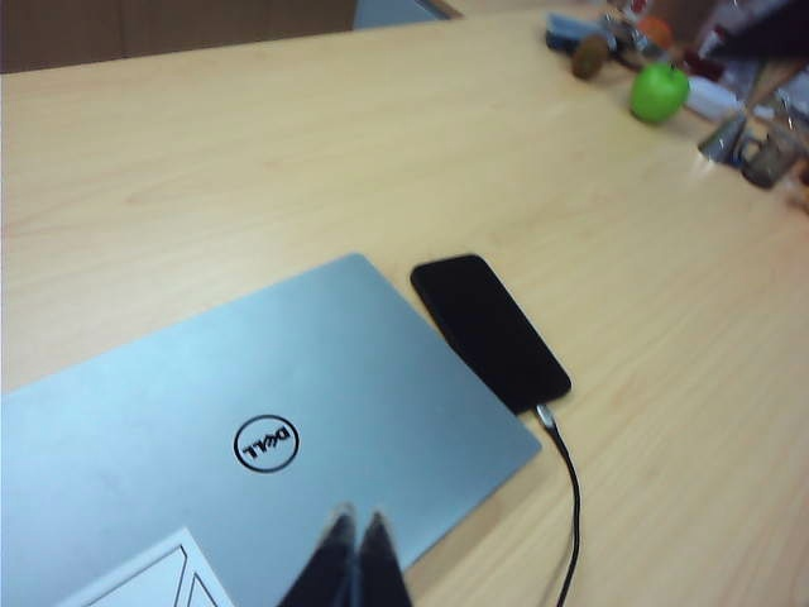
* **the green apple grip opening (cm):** 8.0
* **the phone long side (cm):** 16.2
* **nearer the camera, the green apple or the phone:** phone
